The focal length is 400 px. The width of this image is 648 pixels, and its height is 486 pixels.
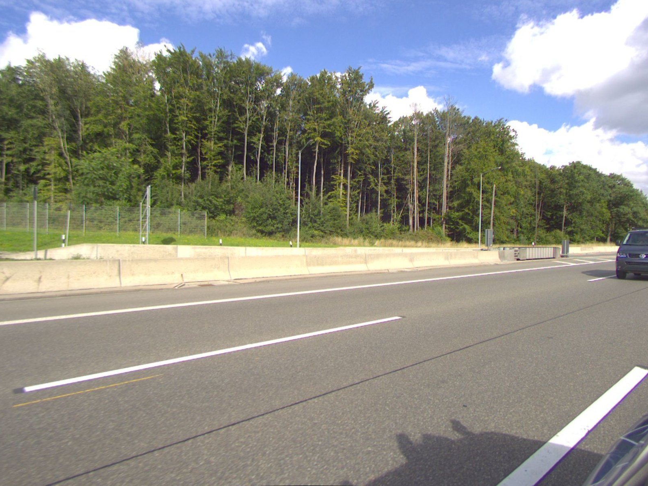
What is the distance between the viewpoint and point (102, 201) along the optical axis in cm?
4119

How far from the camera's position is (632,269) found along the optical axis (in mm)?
16835

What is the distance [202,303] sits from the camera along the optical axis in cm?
890

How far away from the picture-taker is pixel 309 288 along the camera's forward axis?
38.8 ft

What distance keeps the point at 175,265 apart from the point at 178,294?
2523mm

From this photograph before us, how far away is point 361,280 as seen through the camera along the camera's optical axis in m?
14.1

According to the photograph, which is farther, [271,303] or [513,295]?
[513,295]

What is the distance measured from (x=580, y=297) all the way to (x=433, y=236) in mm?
48290

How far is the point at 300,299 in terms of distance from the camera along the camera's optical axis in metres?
9.57

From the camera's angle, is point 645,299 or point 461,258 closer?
point 645,299

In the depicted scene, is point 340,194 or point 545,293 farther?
point 340,194

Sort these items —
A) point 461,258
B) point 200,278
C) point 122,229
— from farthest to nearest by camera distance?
point 122,229 → point 461,258 → point 200,278

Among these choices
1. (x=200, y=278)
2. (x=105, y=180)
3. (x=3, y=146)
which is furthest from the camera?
(x=3, y=146)

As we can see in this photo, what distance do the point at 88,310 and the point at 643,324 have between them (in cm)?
1040

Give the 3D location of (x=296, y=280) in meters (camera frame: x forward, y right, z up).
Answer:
(14.10, -0.98, -1.25)

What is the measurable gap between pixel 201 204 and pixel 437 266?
32.2 m

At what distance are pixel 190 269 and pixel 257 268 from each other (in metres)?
2.54

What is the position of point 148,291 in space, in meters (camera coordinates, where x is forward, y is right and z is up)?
(10.59, -4.71, -1.25)

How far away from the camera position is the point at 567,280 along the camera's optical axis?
1531 centimetres

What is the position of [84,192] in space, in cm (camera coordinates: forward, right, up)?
(3994, -2439, 488)

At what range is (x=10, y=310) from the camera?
7.69 m

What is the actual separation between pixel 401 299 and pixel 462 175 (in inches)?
2764

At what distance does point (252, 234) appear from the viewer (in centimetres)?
4247
